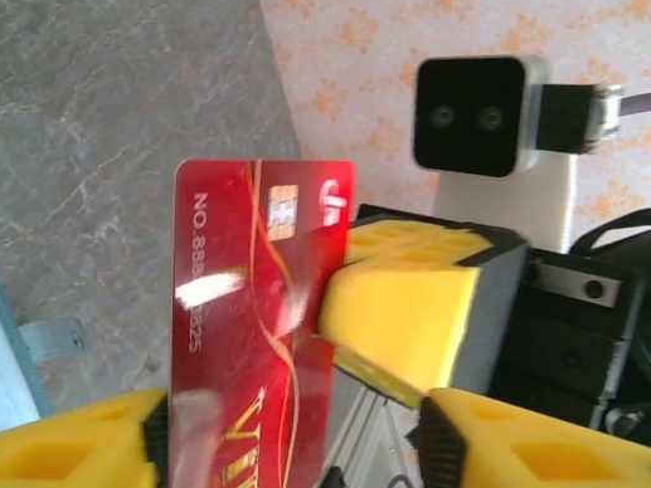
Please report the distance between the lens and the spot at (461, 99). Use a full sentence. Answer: The estimated depth of the spot at (461, 99) from the camera is 18.0 centimetres.
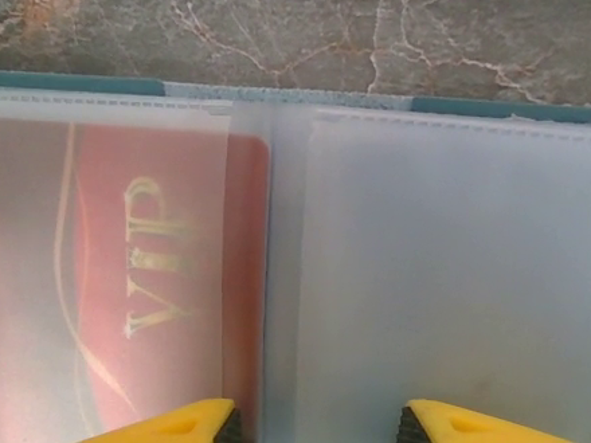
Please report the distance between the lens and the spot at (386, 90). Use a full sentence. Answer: The estimated depth of the spot at (386, 90) from the camera is 8.9 centimetres.
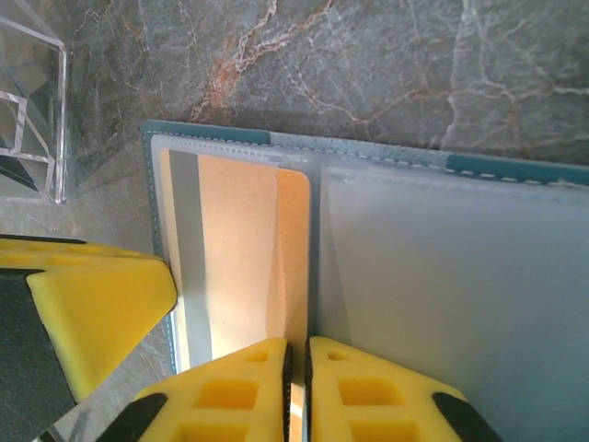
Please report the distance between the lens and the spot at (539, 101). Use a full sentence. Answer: The estimated depth of the spot at (539, 101) from the camera is 5.5 centimetres.
